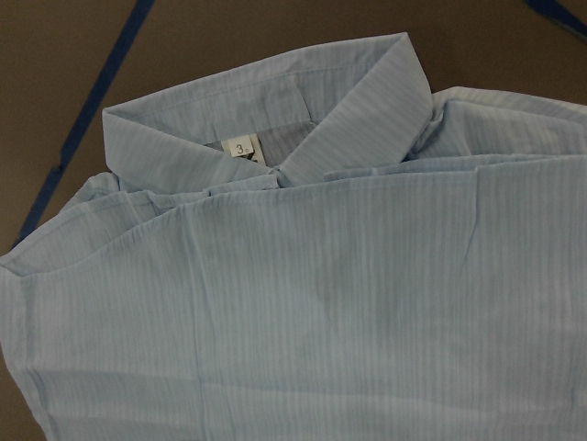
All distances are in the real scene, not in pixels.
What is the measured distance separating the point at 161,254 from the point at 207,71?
0.436ft

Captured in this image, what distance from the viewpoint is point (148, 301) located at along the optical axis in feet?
1.057

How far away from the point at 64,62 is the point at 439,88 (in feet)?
0.800

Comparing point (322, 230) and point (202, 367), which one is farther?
point (202, 367)

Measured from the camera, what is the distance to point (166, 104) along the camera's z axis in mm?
275

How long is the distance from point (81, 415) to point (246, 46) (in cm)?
33.5

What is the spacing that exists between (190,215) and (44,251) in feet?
0.418

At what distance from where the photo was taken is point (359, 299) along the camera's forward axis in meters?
0.287

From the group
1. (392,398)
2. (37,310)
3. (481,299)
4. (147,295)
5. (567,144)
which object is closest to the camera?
(567,144)

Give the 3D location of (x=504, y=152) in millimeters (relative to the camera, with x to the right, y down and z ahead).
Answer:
(123, -39, 247)

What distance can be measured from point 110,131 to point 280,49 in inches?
5.04

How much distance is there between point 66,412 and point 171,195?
23.0 cm

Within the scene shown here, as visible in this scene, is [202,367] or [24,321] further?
[24,321]

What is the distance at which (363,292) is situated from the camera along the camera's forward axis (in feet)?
0.936

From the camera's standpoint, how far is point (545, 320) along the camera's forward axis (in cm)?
26.6

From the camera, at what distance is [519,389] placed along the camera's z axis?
0.280 m

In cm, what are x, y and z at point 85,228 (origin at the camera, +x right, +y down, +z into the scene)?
(-15.6, 0.7, 31.6)

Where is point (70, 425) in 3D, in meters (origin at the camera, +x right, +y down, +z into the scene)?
(-0.198, 0.182, 0.373)

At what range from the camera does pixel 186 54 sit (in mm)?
269

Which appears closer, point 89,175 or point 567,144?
point 567,144

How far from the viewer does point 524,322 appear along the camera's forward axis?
0.883 ft

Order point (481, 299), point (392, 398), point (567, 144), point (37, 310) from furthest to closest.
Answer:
point (37, 310) > point (392, 398) > point (481, 299) > point (567, 144)

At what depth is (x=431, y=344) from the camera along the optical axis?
0.285 meters
